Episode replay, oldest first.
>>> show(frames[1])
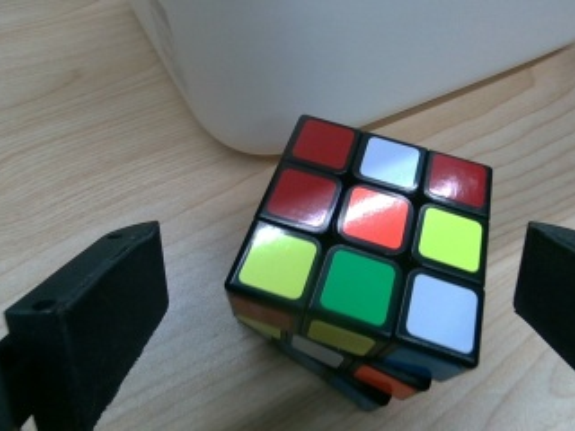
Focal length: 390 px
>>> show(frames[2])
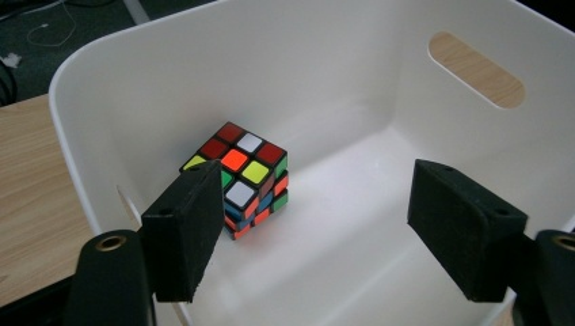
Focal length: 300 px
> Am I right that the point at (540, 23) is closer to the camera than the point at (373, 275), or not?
yes
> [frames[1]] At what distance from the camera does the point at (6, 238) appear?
152 mm
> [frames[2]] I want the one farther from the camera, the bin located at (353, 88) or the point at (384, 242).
the bin located at (353, 88)
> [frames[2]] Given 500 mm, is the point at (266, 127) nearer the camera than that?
yes
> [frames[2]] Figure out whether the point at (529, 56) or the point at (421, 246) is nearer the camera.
the point at (529, 56)
